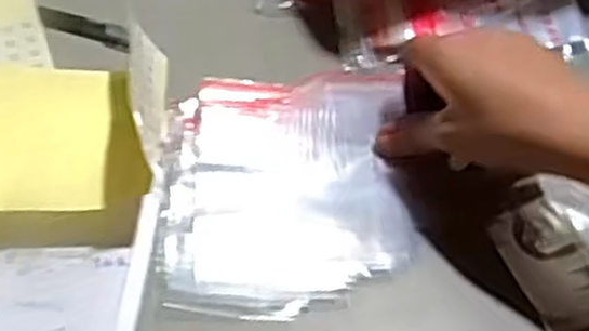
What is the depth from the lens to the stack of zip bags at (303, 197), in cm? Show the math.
Opposite edges: (158, 235), (416, 235)
Actual size parallel to the image plane ≈ 14.0 cm
Size in pixels = 416 - 158 = 258 px
Focal length ≈ 860 px
Depth = focal length × actual size / size in pixels = 860 × 14.0 / 258 = 46.7 cm
